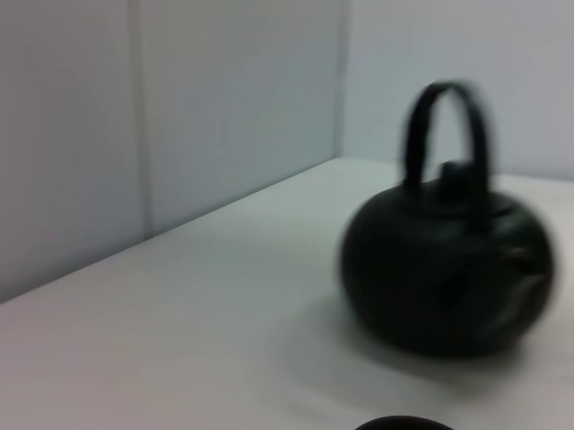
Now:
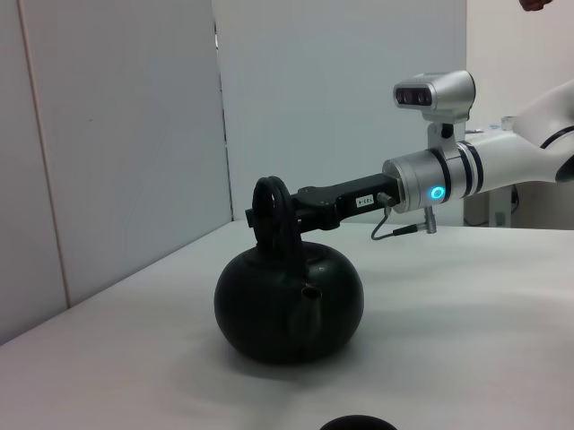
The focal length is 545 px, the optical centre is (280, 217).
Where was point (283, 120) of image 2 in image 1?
[416, 37]
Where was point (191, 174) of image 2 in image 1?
[298, 95]
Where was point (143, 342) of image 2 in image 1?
[235, 294]
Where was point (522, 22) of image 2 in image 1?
out of view
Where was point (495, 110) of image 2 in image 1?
out of view
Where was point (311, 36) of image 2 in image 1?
out of view
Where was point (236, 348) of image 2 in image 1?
[365, 322]
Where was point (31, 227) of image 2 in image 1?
[110, 135]
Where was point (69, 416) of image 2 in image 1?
[137, 387]
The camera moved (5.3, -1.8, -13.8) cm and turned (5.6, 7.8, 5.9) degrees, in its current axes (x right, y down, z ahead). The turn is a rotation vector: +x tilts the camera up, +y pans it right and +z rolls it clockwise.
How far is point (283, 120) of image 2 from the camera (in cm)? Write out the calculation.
In image 1: (416, 37)
Lens distortion: small
With the camera's turn undone = (416, 37) rotated by (-5.6, -7.8, -5.9) degrees = (321, 89)
Shift in x = 321 - 283 = 38 px
Pixels from centre = 321 - 280 = 41 px
Depth = (focal length * move right - pixels from centre * move ahead) / shift = (545 * 5.3 - 41 * (-13.8)) / 38 = (2888.5 - (-565.8)) / 38 = 3454.3 / 38 = 90.9 cm
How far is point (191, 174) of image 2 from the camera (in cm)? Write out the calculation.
In image 1: (298, 95)
Lens distortion: small
With the camera's turn undone = (298, 95) rotated by (-5.6, -7.8, -5.9) degrees = (214, 152)
Shift in x = 214 - 191 = 23 px
Pixels from centre = 214 - 280 = -66 px
Depth = (focal length * move right - pixels from centre * move ahead) / shift = (545 * 5.3 - (-66) * (-13.8)) / 23 = (2888.5 - 910.8) / 23 = 1977.7 / 23 = 86.0 cm
